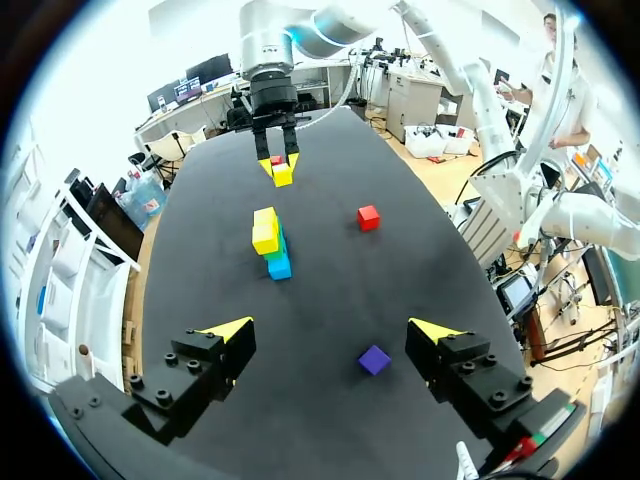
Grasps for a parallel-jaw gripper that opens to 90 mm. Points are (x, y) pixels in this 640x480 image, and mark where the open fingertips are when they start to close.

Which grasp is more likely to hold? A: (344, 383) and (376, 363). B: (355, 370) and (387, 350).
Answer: B

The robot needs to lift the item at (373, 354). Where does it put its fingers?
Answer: [[358, 374], [385, 347]]

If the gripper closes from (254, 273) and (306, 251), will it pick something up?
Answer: No

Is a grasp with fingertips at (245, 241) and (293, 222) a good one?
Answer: Yes

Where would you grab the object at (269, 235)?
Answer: [[246, 251], [292, 225]]

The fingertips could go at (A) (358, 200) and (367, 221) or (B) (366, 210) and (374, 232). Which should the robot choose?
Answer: B

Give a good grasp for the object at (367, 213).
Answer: [[350, 224], [384, 219]]

